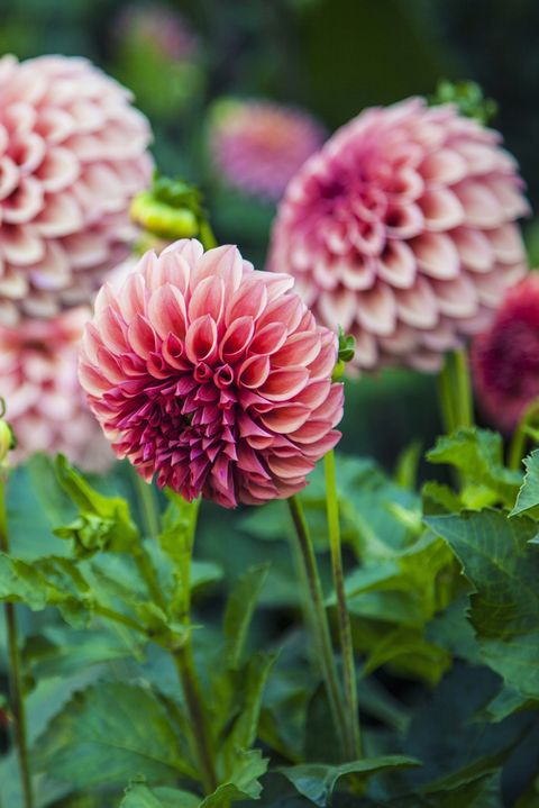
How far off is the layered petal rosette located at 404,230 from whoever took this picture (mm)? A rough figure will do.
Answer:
Roughly 794 mm.
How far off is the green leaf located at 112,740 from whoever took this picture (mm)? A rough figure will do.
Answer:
Roughly 702 mm.
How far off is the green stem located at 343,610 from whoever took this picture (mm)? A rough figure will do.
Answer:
Roughly 652 mm.
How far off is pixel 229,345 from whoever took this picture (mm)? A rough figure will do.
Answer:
Roughly 600 mm.
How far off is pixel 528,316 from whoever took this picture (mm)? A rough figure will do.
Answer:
Roughly 851 mm.
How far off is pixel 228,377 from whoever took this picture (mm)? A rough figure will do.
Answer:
Roughly 601 mm.
